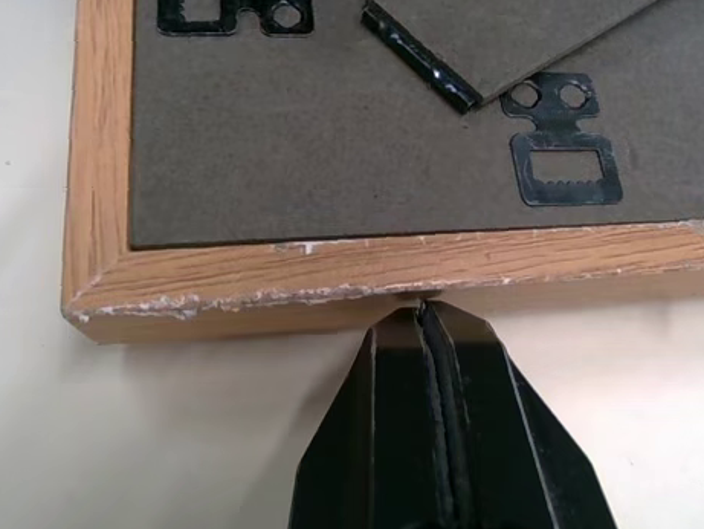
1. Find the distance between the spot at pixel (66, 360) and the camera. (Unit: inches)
4.1 in
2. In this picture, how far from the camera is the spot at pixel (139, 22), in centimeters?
10.4 cm
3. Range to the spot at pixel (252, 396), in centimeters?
10.5 cm
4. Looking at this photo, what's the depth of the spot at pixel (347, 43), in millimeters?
107 mm
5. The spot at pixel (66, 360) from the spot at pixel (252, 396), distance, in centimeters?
3.3 cm
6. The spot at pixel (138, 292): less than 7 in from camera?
yep
